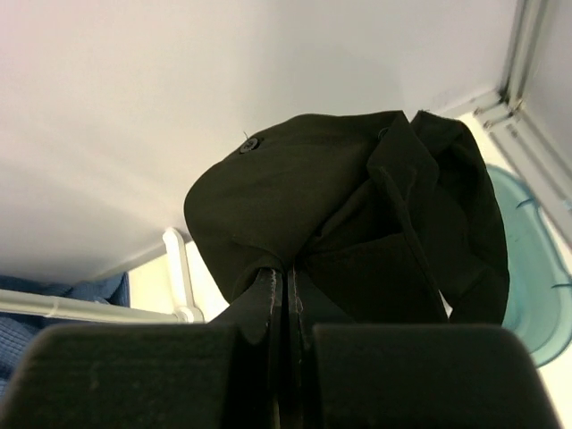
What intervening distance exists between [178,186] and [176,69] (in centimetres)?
22.2

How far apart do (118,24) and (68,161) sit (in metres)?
0.21

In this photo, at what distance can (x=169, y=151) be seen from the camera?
0.50 meters

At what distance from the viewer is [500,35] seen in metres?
0.47

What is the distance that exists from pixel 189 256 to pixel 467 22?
0.58 metres

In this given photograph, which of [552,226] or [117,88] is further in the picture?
[552,226]

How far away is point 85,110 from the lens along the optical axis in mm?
408

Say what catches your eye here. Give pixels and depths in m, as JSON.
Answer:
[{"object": "teal container", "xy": [528, 268], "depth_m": 0.411}, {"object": "black shirt", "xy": [357, 206], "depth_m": 0.153}]

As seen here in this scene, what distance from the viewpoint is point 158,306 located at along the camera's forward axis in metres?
0.65

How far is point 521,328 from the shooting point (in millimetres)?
411

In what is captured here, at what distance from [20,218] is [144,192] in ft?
0.62

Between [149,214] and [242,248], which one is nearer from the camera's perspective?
[242,248]

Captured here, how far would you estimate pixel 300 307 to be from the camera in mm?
89

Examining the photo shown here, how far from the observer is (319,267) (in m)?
0.15

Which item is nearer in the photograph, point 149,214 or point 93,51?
point 93,51

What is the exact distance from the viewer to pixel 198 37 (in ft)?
1.22

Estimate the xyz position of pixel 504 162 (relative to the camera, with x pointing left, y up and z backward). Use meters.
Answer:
(-0.319, 0.083, -0.515)

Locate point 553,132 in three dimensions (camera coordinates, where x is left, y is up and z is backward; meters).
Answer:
(-0.382, 0.124, -0.501)
